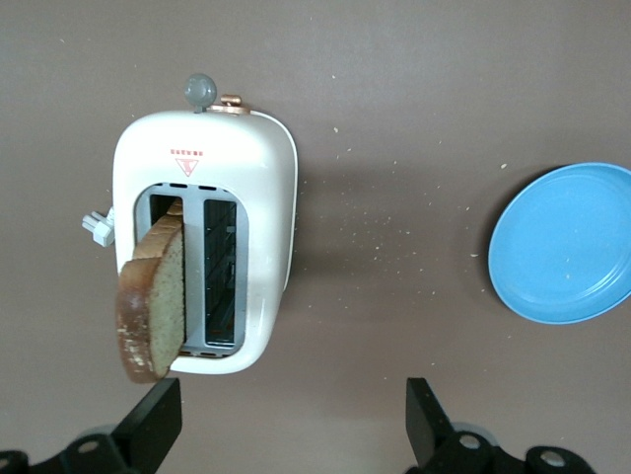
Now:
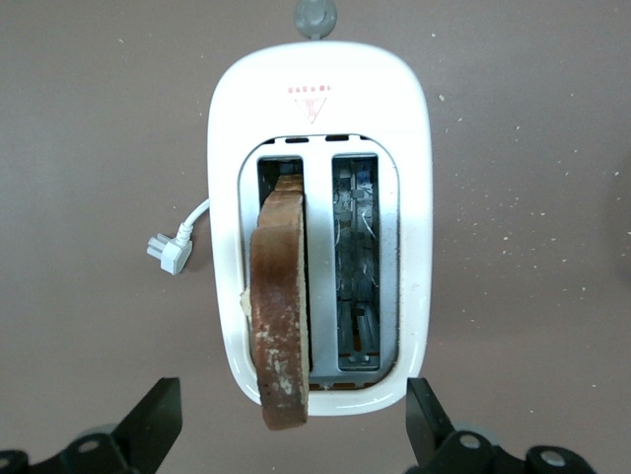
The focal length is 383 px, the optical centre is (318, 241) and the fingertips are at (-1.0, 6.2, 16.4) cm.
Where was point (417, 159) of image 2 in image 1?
[263, 209]
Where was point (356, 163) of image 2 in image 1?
[224, 202]
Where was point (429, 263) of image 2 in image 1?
[270, 279]
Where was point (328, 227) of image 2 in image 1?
[200, 247]
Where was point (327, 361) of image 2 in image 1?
[197, 337]
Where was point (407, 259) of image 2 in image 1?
[252, 276]
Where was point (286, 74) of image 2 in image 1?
[170, 139]
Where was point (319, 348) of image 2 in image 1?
[192, 327]
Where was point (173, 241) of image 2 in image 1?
[104, 220]
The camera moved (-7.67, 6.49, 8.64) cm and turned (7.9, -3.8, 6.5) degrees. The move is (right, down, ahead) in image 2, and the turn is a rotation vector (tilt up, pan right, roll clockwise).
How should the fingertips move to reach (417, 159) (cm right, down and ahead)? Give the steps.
In image 1: (263, 209)
Lens distortion: small
Without the rotation = (263, 209) rotated by (-7.9, 3.8, -6.5) degrees = (288, 267)
Disparity in x = 288 − 417 = -129 px
Pixels from centre = 288 − 318 = -30 px
Depth = (focal length × move right − pixels from centre × move ahead) / disparity = (383 × (-7.67) − (-30) × 8.64) / (-129) = (-2937.61 − (-259.2)) / (-129) = -2678.41 / (-129) = 20.8 cm
Right of the camera = (x − centre x) × depth / focal length = (417 − 318) × 20.8 / 383 = 5.4 cm
Down from the camera = (y − centre y) × depth / focal length = (159 − 241) × 20.8 / 383 = -4.5 cm
Offset = (right, down, depth) − fingertips = (5.4, -4.5, 20.8) − (-1.0, 6.2, 16.4) = (6.4, -10.7, 4.4) cm
Would the fingertips close on that exact spot? no
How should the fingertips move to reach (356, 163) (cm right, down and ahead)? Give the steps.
In image 1: (224, 202)
Lens distortion: small
Without the rotation = (224, 202) rotated by (-7.9, 3.8, -6.5) degrees = (250, 264)
Disparity in x = 250 − 356 = -106 px
Pixels from centre = 250 − 318 = -68 px
Depth = (focal length × move right − pixels from centre × move ahead) / disparity = (383 × (-7.67) − (-68) × 8.64) / (-106) = (-2937.61 − (-587.52)) / (-106) = -2350.09 / (-106) = 22.2 cm
Right of the camera = (x − centre x) × depth / focal length = (356 − 318) × 22.2 / 383 = 2.2 cm
Down from the camera = (y − centre y) × depth / focal length = (163 − 241) × 22.2 / 383 = -4.5 cm
Offset = (right, down, depth) − fingertips = (2.2, -4.5, 22.2) − (-1.0, 6.2, 16.4) = (3.2, -10.7, 5.8) cm
Would the fingertips close on that exact spot? no
